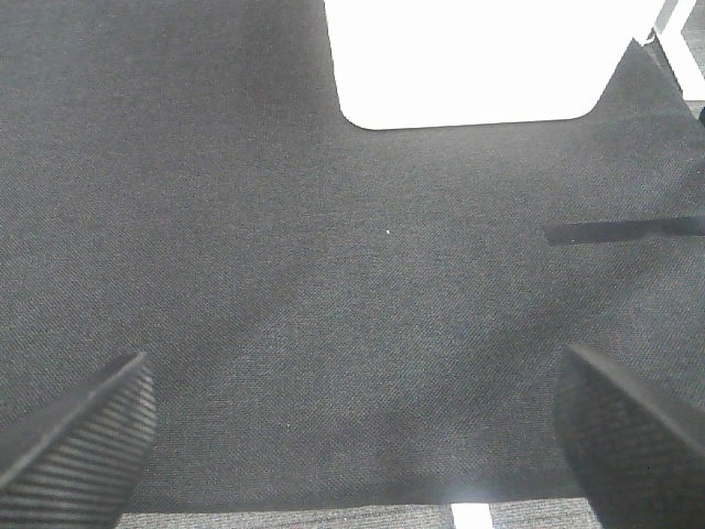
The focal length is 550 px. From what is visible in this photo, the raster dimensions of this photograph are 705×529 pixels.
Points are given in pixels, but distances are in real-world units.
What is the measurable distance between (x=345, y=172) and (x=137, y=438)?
0.350m

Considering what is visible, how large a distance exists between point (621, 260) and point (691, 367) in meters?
0.082

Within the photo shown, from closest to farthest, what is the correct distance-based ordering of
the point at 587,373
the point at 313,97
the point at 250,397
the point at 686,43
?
the point at 587,373, the point at 250,397, the point at 313,97, the point at 686,43

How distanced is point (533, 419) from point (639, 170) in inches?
9.01

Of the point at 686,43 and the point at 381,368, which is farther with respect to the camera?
the point at 686,43

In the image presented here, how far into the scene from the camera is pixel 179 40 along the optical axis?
521mm

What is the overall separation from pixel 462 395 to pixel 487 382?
18 millimetres

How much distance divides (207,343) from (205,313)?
0.022 metres

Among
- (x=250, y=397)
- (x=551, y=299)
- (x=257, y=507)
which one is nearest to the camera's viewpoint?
(x=257, y=507)

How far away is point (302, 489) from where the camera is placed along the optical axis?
313mm

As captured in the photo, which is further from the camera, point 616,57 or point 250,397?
point 616,57

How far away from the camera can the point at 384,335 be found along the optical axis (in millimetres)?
363

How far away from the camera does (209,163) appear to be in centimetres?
44.1

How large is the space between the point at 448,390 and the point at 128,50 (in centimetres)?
41.6

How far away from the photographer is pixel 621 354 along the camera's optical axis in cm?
35.9

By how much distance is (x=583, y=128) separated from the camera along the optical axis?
0.466 m

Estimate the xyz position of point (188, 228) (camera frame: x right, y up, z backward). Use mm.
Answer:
(-121, 12, -407)

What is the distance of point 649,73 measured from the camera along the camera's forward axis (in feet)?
1.649

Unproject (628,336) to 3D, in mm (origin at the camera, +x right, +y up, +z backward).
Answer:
(181, -60, -365)

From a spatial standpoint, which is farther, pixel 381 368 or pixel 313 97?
pixel 313 97

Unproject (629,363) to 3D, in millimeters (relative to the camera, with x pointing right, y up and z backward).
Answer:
(176, -75, -355)

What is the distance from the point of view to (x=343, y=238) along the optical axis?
404mm

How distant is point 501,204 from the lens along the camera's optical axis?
0.422 metres
